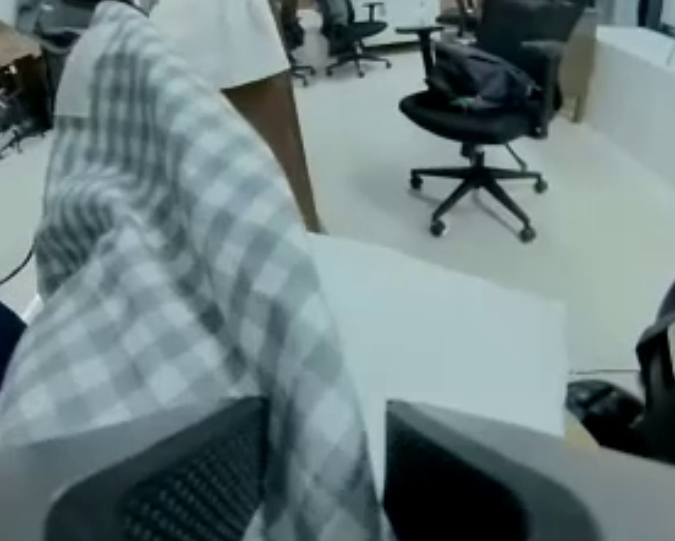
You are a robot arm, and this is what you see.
**Question:** Give me the depth of the surface at <615, 292>.
**Answer:** 1.22 m.

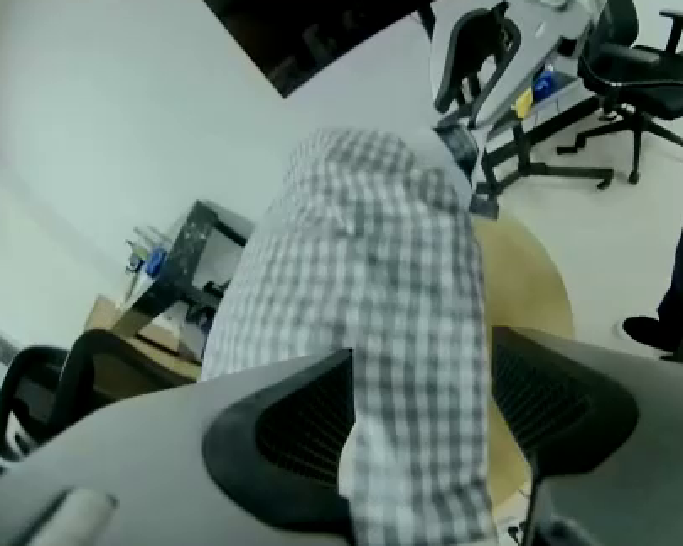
**Question:** Give me the depth of the surface at <322, 118>.
**Answer:** 1.03 m.

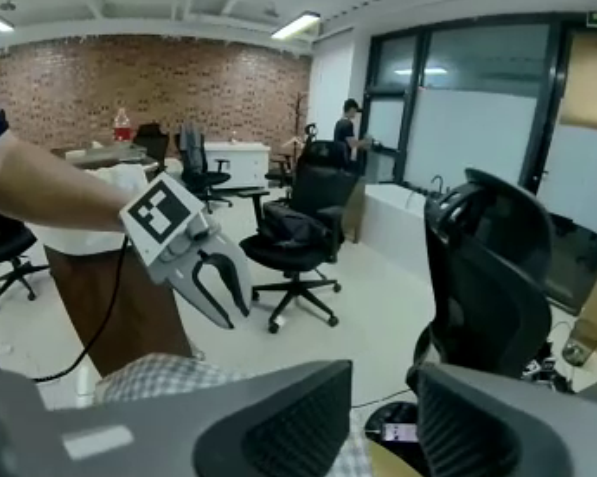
**Question:** Give me the depth of the surface at <282, 82>.
**Answer:** 4.32 m.

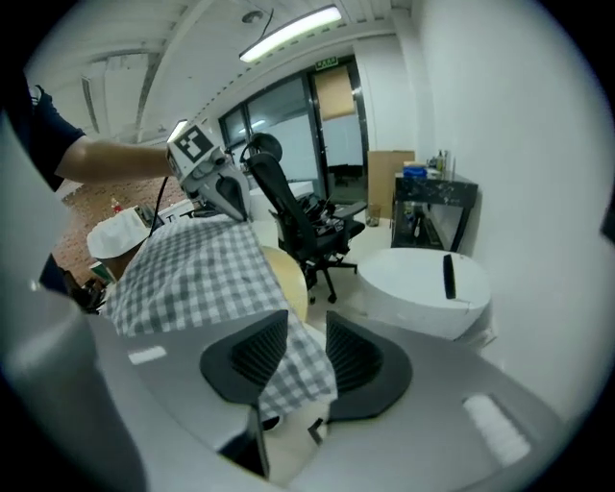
**Question:** Give me the depth of the surface at <381, 259>.
**Answer:** 0.75 m.

